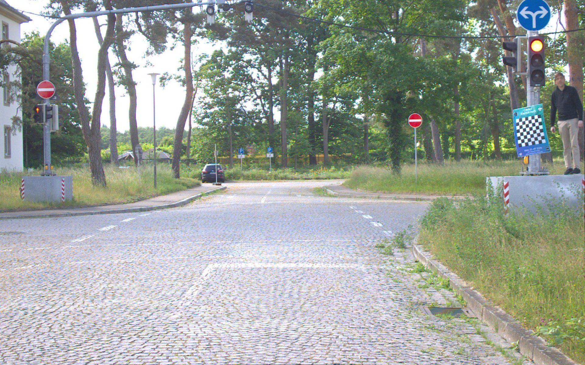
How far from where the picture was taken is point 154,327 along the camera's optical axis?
30.9ft

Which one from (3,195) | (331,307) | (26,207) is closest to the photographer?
(331,307)

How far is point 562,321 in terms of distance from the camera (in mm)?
8727

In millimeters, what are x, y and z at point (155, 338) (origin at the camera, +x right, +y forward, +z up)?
(-1136, 8775, -1335)

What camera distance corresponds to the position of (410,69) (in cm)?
4585

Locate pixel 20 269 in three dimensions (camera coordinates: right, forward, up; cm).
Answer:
(-418, 1616, -141)

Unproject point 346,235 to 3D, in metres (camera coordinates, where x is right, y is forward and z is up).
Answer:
(1.10, 20.49, -1.10)

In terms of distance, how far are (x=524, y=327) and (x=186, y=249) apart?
9.40m

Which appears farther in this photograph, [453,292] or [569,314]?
[453,292]

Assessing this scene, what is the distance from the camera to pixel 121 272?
1455 cm

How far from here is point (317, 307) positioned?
1081cm

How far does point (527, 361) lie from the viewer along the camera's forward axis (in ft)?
28.3

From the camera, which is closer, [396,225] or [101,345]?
[101,345]

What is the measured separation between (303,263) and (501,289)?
477 centimetres

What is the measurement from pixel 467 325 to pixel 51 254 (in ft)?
32.5

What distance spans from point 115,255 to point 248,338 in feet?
28.9

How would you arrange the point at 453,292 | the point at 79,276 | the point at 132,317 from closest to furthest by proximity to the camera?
the point at 132,317
the point at 453,292
the point at 79,276

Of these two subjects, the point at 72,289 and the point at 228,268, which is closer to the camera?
the point at 72,289

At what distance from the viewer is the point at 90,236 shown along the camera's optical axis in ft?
71.0

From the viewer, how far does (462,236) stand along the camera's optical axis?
1458 cm

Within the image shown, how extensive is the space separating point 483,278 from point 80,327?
4776mm

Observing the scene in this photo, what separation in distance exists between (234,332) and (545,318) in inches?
108

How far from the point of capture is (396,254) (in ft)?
55.1
